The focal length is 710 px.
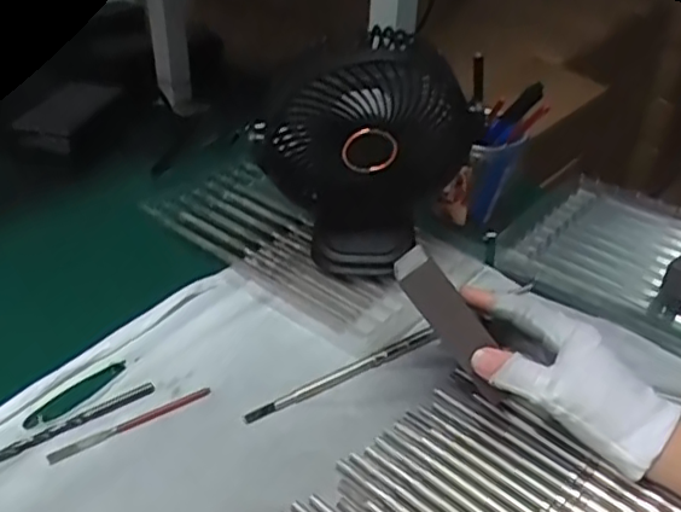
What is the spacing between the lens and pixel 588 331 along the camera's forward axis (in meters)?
0.43

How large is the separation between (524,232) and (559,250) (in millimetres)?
43

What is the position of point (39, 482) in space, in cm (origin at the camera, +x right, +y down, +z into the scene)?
(-17.8, 13.4, 41.8)

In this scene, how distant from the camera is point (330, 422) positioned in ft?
1.53

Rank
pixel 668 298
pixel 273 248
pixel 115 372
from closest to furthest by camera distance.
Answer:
1. pixel 115 372
2. pixel 668 298
3. pixel 273 248

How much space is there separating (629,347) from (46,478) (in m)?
0.41

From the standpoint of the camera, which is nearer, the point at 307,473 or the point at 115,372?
the point at 307,473

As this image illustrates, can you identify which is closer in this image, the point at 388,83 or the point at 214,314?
the point at 388,83

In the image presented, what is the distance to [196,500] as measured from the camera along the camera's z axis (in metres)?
0.41

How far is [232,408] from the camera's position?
47.5cm

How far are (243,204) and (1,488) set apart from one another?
336mm

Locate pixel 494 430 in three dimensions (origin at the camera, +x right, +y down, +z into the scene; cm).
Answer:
(10.1, 11.4, 46.3)

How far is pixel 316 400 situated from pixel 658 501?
218 mm

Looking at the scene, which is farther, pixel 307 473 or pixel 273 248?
pixel 273 248

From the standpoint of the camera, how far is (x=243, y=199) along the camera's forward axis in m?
0.68

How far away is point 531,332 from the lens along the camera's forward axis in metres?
0.45

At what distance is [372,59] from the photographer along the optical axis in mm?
451

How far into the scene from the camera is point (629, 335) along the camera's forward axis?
53.1 centimetres

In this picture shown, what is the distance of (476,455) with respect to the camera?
44.5 centimetres

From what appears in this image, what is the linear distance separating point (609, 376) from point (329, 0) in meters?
0.67

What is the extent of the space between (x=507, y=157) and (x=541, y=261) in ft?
0.32

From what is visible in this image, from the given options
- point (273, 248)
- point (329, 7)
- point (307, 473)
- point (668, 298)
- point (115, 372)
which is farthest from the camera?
point (329, 7)

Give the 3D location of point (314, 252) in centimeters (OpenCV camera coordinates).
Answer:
(-2.1, -0.2, 58.4)
